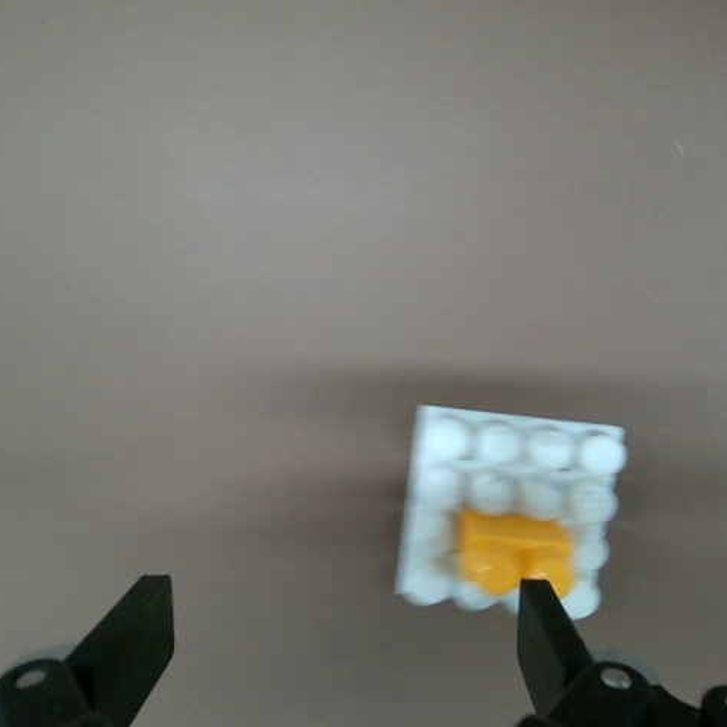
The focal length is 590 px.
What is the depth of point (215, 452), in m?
0.384
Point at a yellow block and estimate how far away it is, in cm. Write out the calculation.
Position in the image: (503, 549)
Edge pixels: (459, 552), (571, 554)
Size in the image = √((571 − 459)² + (554 − 552)²) = 112 px
Physical size ≈ 6.6 cm
Depth = focal length × physical size / size in the image = 590 × 6.6 / 112 = 34.8 cm
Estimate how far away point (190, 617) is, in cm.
40.3
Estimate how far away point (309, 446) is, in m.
0.383
